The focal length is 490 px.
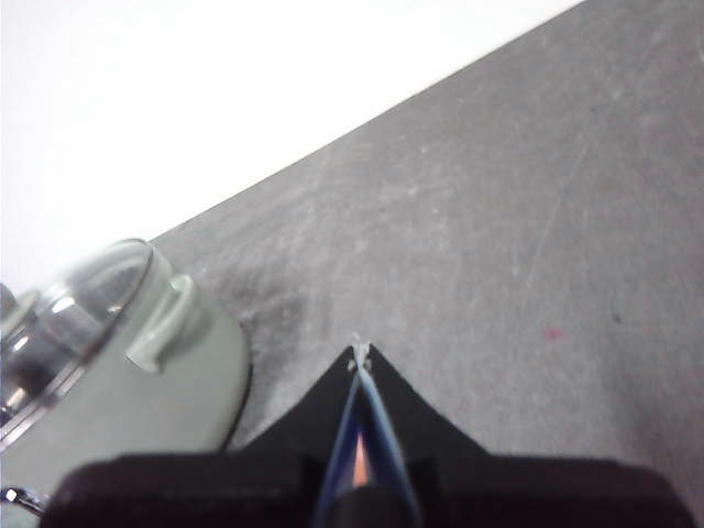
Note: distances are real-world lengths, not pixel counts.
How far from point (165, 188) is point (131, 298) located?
58.3 cm

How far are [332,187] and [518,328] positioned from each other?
1.270 feet

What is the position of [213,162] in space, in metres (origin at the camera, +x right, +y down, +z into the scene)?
(-0.247, -0.169, 0.836)

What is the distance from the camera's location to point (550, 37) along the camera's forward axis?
0.62 m

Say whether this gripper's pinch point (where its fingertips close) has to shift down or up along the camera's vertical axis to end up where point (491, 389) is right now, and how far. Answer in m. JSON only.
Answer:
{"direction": "down", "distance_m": 0.052}

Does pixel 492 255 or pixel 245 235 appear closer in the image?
pixel 492 255

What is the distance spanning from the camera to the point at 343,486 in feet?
0.31

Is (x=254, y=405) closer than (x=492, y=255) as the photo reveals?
No

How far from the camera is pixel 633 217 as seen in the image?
338mm

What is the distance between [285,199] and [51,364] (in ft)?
1.21

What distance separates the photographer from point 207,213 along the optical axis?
34.37 inches

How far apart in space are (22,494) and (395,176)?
44.6cm

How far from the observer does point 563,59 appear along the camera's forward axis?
1.834ft

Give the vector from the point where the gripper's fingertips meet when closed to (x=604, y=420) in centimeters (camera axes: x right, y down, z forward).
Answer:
(12.4, 5.5, 12.0)

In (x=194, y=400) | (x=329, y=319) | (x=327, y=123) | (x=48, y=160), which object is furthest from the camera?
(x=48, y=160)

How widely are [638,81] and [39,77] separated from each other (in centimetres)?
80.7

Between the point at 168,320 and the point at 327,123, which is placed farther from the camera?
the point at 327,123

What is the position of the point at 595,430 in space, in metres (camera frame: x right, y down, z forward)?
(0.119, 0.085, 0.253)

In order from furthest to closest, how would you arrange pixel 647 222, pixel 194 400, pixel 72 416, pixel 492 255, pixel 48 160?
pixel 48 160 > pixel 492 255 > pixel 194 400 > pixel 647 222 > pixel 72 416

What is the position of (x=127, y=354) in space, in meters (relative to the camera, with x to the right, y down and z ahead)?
(-0.153, 0.060, 0.326)

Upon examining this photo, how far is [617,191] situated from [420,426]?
0.34m

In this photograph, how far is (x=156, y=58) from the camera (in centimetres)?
73.0

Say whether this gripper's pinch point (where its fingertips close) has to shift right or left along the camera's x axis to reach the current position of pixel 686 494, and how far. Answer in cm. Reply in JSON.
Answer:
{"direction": "right", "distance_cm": 14.1}

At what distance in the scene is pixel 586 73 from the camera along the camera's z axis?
1.675ft

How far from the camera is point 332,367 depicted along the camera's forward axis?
0.367 feet

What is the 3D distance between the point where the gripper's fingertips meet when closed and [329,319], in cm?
31.5

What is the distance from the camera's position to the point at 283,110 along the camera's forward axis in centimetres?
77.2
